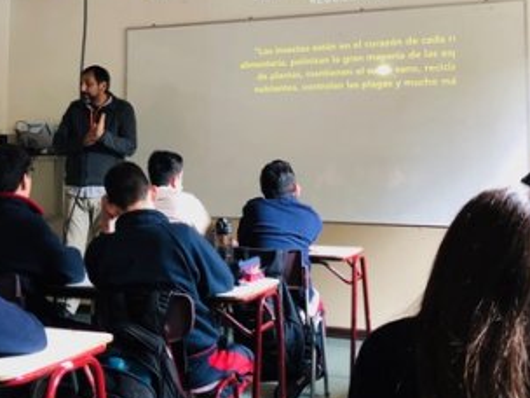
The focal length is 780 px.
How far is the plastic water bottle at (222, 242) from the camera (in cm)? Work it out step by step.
Edges: (221, 216), (226, 261)
Real size ≈ 20.9 cm
Size in the image = sqrt((226 - 221)^2 + (261 - 216)^2) = 45 px
Distance = focal length * real size / size in the image = 780 * 20.9 / 45 = 362.3 cm
